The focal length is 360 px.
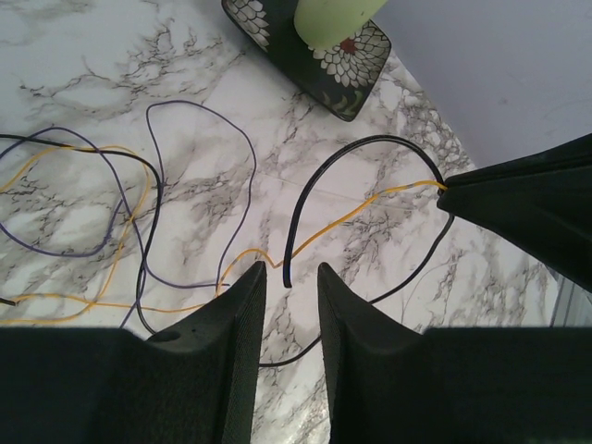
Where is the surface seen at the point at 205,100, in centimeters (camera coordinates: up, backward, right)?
(12.2, -35.8, -8.9)

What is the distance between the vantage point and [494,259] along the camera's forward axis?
54.3 centimetres

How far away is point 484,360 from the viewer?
32 millimetres

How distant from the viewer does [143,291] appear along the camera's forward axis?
282 mm

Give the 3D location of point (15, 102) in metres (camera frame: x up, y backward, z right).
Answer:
(0.091, -0.270, -0.212)

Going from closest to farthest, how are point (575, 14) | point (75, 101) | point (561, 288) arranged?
1. point (75, 101)
2. point (575, 14)
3. point (561, 288)

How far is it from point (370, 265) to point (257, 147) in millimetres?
180

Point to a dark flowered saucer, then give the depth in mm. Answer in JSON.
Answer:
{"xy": [356, 69], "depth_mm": 477}

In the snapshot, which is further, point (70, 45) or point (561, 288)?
point (561, 288)

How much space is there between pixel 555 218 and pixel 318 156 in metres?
0.290

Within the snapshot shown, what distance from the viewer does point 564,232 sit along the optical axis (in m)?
0.151

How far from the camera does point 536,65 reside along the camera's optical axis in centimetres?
52.7

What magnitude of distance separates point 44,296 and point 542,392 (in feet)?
0.967

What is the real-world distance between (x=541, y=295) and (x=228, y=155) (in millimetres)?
553

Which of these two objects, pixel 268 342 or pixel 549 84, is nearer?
pixel 268 342

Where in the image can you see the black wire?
(286, 268)

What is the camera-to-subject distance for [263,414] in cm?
30.4

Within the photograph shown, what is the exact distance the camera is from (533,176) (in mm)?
140

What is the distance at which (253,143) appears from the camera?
0.373 m
